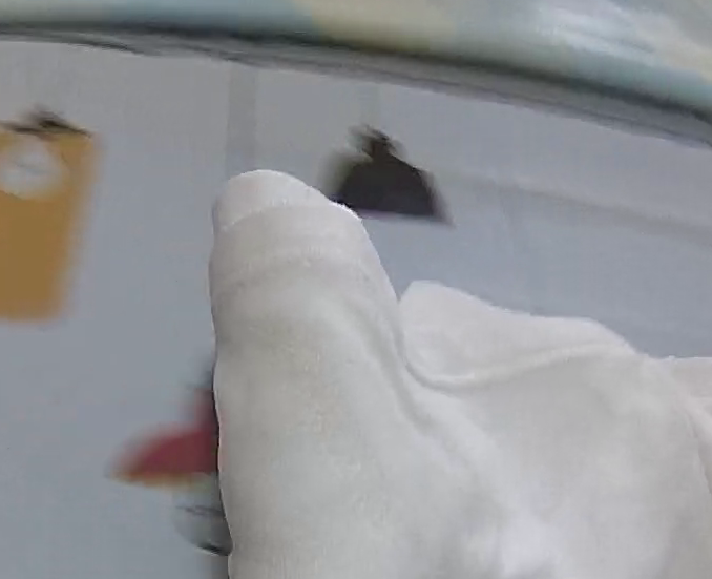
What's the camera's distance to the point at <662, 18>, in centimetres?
59.6 centimetres
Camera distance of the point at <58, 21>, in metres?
0.411 metres
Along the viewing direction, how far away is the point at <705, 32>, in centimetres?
60.9 centimetres
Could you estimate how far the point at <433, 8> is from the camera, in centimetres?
49.0 centimetres
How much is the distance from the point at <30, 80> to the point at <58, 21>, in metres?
0.056 metres
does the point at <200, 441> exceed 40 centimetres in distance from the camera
no
